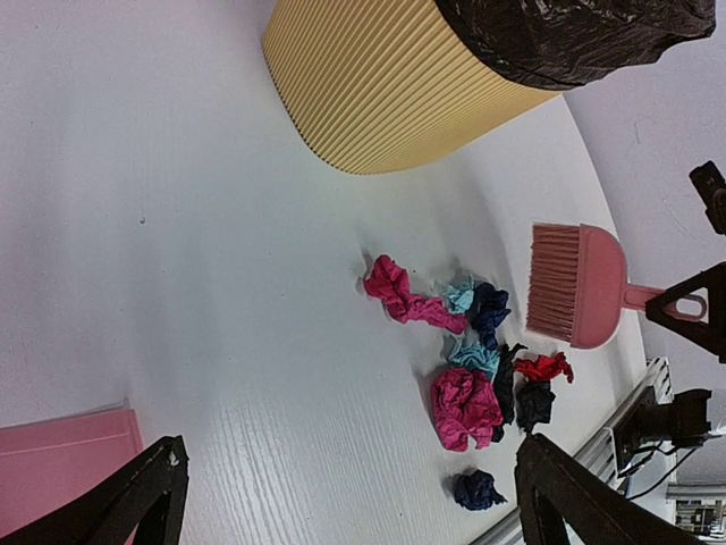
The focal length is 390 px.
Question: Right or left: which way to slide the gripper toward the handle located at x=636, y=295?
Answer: right

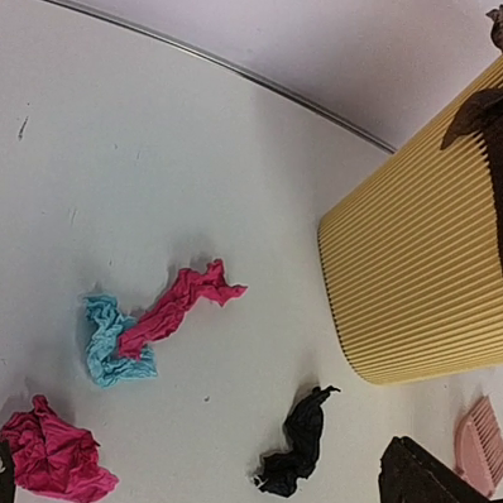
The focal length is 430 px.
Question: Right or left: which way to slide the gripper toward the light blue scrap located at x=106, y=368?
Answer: left

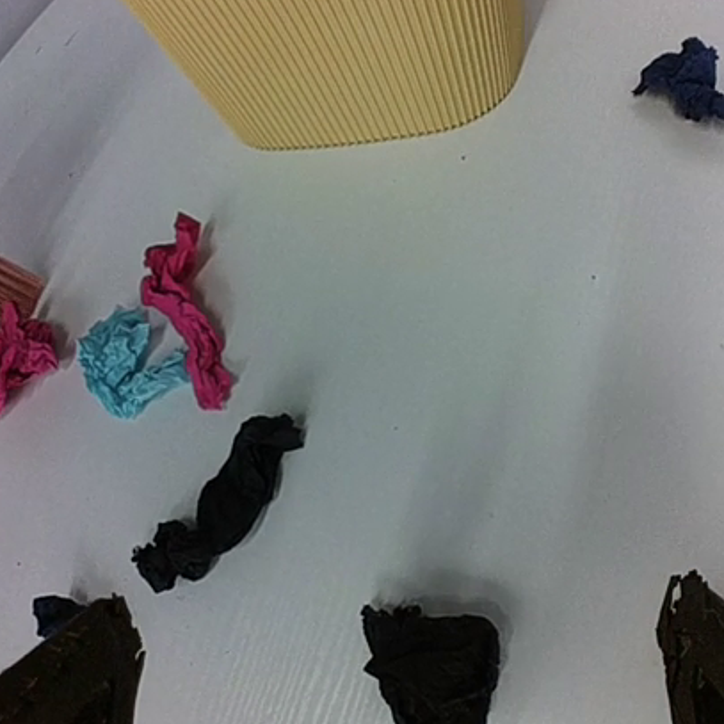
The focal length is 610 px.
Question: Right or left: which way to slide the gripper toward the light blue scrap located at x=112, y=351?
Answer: left

